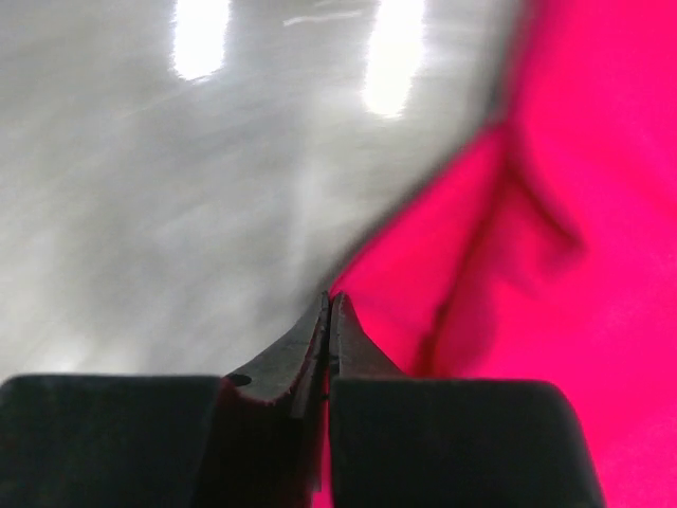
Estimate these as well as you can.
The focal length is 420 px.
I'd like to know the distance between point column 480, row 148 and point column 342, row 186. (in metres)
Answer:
0.049 meters
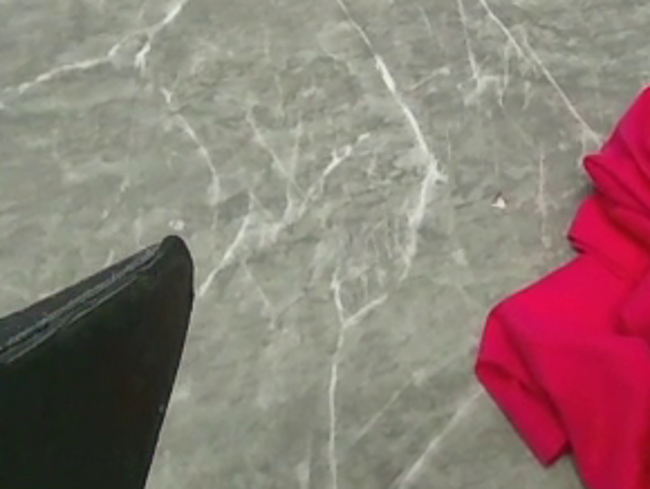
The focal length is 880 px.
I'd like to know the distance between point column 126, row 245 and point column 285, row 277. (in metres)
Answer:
0.079 meters
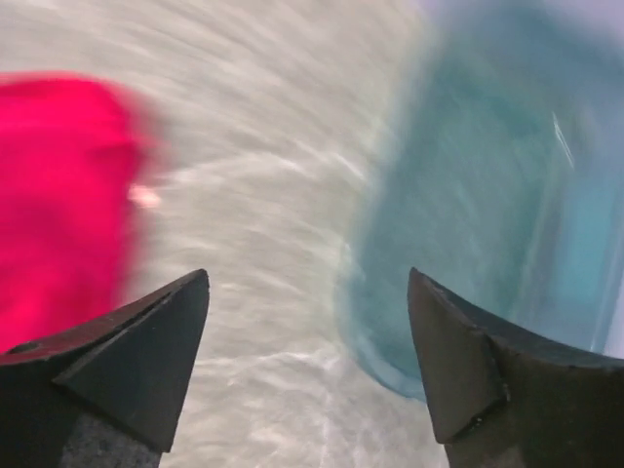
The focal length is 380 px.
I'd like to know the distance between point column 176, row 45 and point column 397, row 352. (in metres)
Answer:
0.358 meters
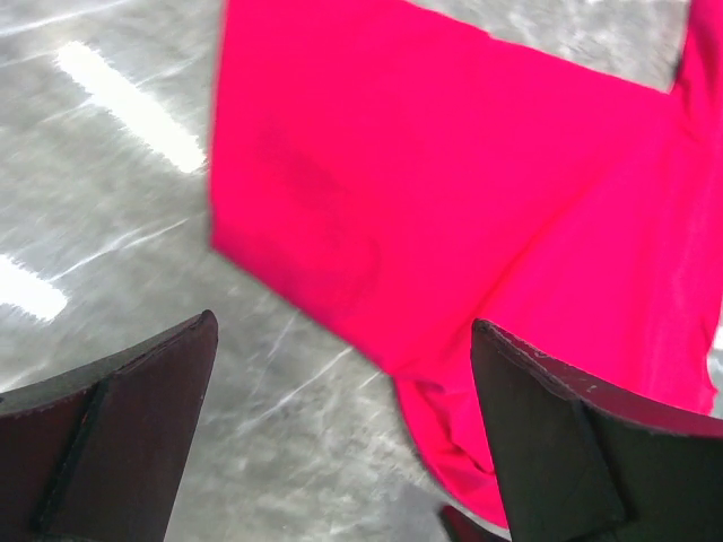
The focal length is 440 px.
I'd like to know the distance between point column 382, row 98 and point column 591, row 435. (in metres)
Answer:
0.254 meters
